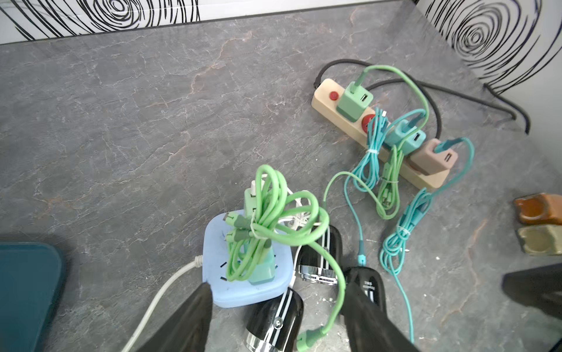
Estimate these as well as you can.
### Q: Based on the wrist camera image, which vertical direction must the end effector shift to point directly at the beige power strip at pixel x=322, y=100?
The answer is up.

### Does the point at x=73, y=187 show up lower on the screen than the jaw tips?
No.

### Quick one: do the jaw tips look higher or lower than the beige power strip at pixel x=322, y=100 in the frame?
The jaw tips are lower in the frame.

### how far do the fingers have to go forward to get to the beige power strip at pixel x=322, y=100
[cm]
Around 29.9 cm to go.

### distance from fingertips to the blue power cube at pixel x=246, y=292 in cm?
I estimate 12.0 cm.

